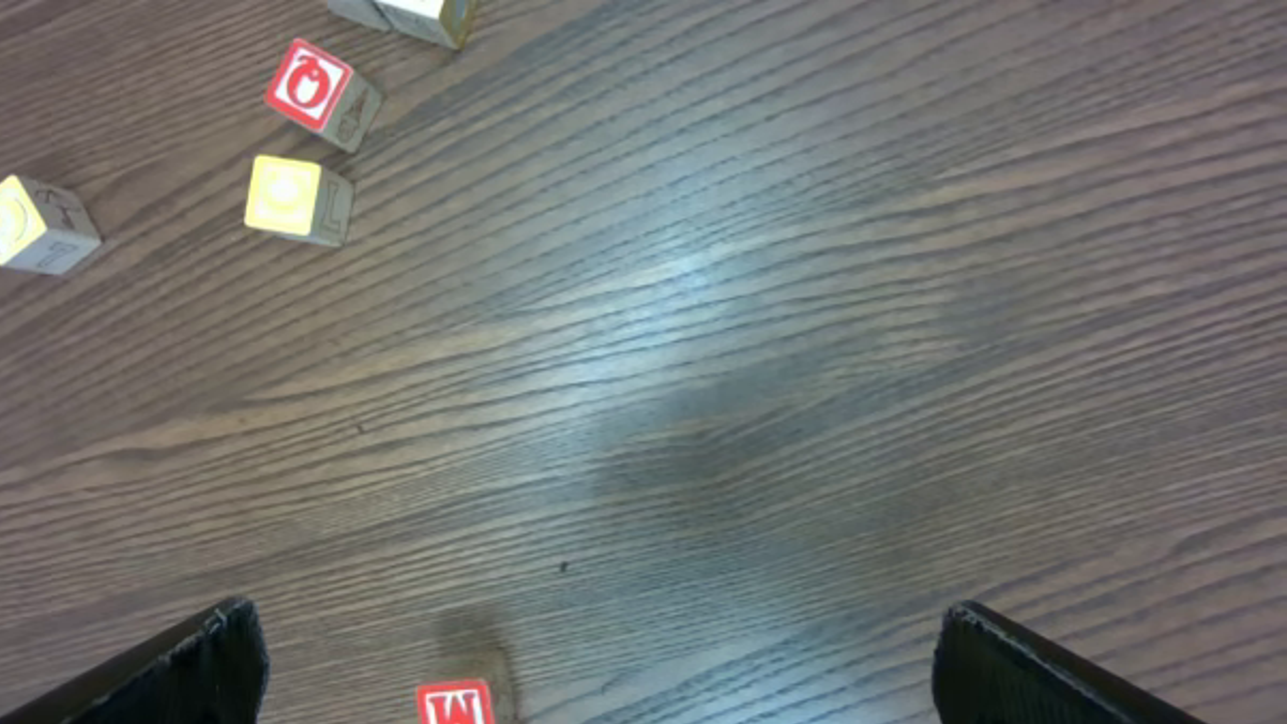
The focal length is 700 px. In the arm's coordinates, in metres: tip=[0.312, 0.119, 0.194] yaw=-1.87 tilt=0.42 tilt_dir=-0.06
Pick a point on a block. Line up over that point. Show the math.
Block: pixel (33, 225)
Where the gripper would land: (646, 454)
Error right in the image ~ -0.267 m
Error up in the image ~ 0.096 m
Image right, in the arm's axes = (cos(yaw), sin(yaw)) = (cos(-1.87), sin(-1.87)) = (-0.295, -0.956)
Image up, in the arm's axes = (-sin(yaw), cos(yaw)) = (0.956, -0.295)
Move = error right * image right + error up * image up = -0.267 * (-0.295, -0.956) + 0.096 * (0.956, -0.295) = (0.171, 0.227) m
New position = tip + move = (0.312, 0.119) + (0.171, 0.227) = (0.483, 0.346) m
Distance to move = sqrt(0.171**2 + 0.227**2) = 0.284 m
Already lined up (within 0.02 m)? 0.284 >= 0.02, so no
